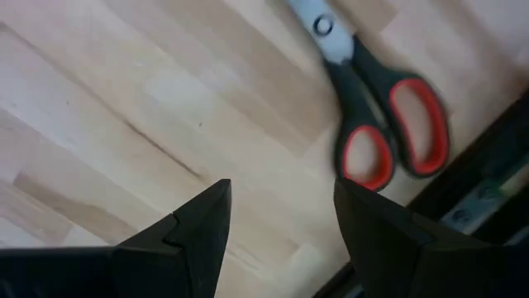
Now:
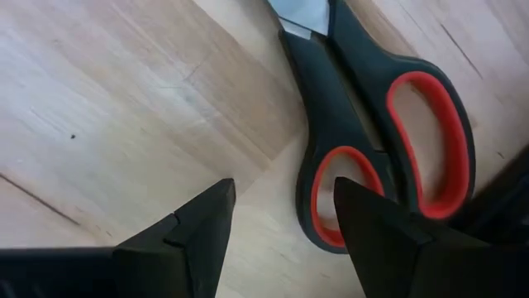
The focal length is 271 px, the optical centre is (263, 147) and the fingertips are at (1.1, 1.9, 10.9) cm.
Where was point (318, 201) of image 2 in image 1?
[349, 164]
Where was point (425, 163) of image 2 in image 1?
[418, 137]
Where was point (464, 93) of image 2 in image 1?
[444, 88]
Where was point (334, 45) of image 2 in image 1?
[356, 64]
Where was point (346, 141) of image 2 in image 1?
[365, 123]
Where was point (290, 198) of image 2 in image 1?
[329, 161]
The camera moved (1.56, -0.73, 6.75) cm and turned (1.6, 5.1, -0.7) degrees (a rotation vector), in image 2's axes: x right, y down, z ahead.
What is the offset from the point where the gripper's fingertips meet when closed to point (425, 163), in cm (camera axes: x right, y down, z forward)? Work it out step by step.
Same point in image 1: (418, 137)
Lens distortion: small
With the camera's turn undone = (418, 137) rotated by (-1.6, -5.1, 0.7) degrees = (387, 147)
Shift in x = 387 - 425 = -38 px
Pixels from centre = 387 - 263 = 124 px
Depth = (focal length * move right - pixels from centre * move ahead) / shift = (271 * 1.56 - 124 * 6.75) / (-38) = (422.76 - 837) / (-38) = -414.24 / (-38) = 10.9 cm
Right of the camera = (x - centre x) * depth / focal length = (425 - 263) * 10.9 / 271 = 6.5 cm
Down from the camera = (y - centre y) * depth / focal length = (163 - 147) * 10.9 / 271 = 0.6 cm
From the fingertips = (right, down, depth) - fingertips = (6.5, 0.6, 10.9) - (1.1, 1.9, 10.9) = (5.4, -1.3, 0.0) cm
Is that point where the fingertips would close? no
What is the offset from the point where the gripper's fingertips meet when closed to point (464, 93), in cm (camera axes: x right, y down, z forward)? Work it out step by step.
Same point in image 1: (444, 88)
Lens distortion: small
With the camera's turn undone = (444, 88) rotated by (-1.6, -5.1, 0.7) degrees = (411, 101)
Shift in x = 411 - 464 = -53 px
Pixels from centre = 411 - 263 = 148 px
Depth = (focal length * move right - pixels from centre * move ahead) / shift = (271 * 1.56 - 148 * 6.75) / (-53) = (422.76 - 999) / (-53) = -576.24 / (-53) = 10.9 cm
Right of the camera = (x - centre x) * depth / focal length = (464 - 263) * 10.9 / 271 = 8.1 cm
Down from the camera = (y - centre y) * depth / focal length = (93 - 147) * 10.9 / 271 = -2.2 cm
From the fingertips = (right, down, depth) - fingertips = (8.1, -2.2, 10.9) - (1.1, 1.9, 10.9) = (7.0, -4.1, 0.0) cm
Is that point where the fingertips would close? no
